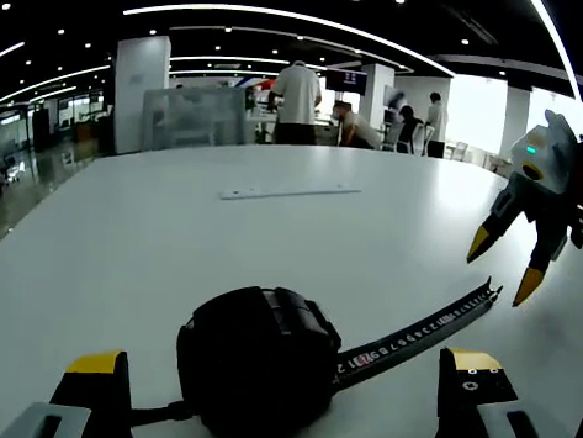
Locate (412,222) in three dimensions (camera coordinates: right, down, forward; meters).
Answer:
(0.209, 0.006, 0.420)

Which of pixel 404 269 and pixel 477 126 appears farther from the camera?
pixel 477 126

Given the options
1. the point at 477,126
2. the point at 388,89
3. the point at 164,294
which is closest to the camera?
the point at 164,294

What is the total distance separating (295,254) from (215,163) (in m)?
0.48

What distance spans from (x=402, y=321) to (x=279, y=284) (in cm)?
12.3

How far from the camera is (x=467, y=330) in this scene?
193 mm

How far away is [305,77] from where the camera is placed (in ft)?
8.04

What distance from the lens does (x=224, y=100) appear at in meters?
1.04

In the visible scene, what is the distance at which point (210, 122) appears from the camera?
40.73 inches

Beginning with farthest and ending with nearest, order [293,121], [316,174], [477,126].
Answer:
1. [477,126]
2. [293,121]
3. [316,174]

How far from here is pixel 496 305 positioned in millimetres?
222

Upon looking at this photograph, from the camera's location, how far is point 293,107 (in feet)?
8.29

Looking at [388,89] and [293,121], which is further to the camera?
[388,89]

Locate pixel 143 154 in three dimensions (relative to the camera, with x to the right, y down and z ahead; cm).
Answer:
(-51.5, -22.5, 78.8)

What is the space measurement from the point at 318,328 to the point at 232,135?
1.08m

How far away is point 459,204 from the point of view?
561 millimetres

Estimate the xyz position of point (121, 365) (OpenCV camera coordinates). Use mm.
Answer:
(-66, 56, 73)

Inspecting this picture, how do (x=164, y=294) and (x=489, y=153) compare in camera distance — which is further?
(x=489, y=153)

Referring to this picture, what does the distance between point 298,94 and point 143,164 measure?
2.19 m

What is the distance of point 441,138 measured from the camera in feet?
12.32

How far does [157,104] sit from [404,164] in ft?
3.52

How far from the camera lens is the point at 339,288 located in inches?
9.93

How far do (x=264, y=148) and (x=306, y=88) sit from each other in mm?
1909
